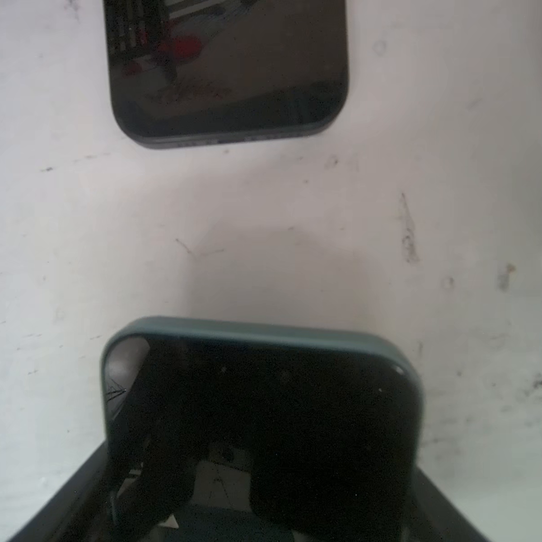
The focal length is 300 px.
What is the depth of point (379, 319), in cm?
9.8
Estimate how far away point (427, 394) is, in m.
0.099
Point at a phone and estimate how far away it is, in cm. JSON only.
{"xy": [226, 70], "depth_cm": 9.1}
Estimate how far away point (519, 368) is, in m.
0.097
